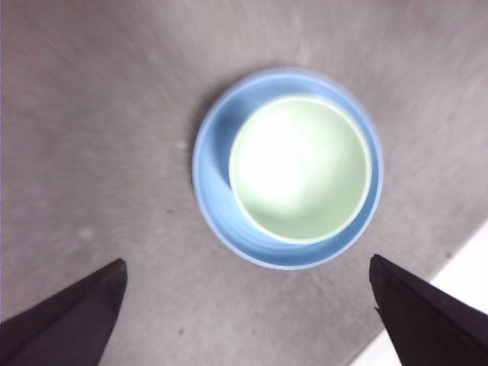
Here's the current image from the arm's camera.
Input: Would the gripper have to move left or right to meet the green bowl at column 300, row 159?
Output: right
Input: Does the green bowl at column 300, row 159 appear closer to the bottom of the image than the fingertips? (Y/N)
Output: N
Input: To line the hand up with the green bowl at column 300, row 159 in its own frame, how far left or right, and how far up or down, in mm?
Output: 54 right / 36 down
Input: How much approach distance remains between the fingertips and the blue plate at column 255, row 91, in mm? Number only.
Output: 266
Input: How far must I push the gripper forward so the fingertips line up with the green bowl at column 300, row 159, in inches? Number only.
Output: 10.0
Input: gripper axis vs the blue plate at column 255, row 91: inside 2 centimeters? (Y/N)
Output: N
